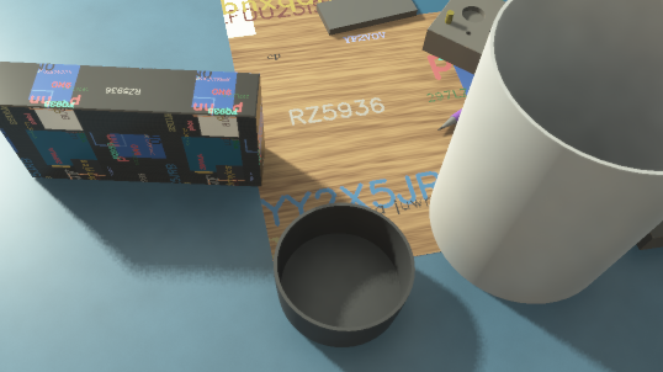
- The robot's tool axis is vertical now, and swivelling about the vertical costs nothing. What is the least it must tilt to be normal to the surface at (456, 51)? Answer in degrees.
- Around 89°
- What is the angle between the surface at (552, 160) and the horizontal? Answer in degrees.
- Around 89°
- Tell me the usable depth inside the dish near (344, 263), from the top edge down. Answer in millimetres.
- Around 34 mm
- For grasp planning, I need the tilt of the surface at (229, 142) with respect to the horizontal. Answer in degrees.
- Around 90°
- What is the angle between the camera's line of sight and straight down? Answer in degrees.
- Around 33°
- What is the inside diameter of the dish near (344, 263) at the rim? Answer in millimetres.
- Around 81 mm
